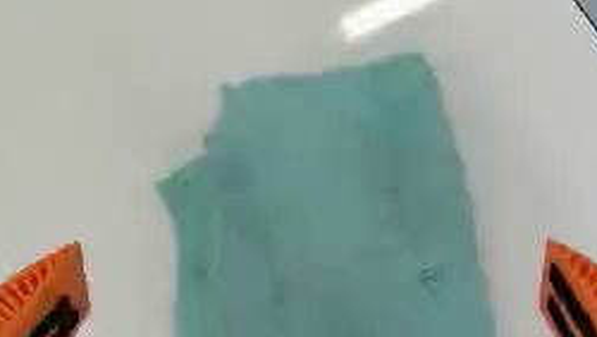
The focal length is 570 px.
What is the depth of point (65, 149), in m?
0.38
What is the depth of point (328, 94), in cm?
36.7
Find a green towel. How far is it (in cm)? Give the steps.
Pixel: (342, 278)
Edge pixels: (178, 326), (484, 275)
Span in pixels = √((484 - 178)² + (326 - 275)²) = 310 px
Physical span ≈ 18.4 cm
Distance = focal length · physical span / span in pixels = 570 · 18.4 / 310 = 33.8 cm
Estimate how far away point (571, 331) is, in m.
0.16
